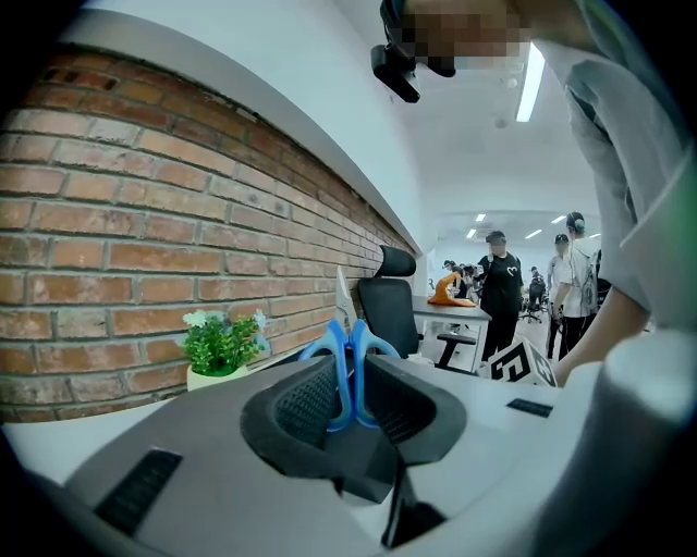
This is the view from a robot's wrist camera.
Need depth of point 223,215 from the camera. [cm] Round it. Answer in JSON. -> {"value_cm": 32}
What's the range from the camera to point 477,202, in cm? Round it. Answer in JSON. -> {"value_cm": 226}
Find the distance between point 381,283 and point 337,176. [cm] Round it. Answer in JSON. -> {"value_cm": 62}
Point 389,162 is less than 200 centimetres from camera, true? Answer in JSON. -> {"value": true}
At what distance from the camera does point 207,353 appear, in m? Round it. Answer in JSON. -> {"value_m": 0.22}
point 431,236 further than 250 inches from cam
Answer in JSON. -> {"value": false}
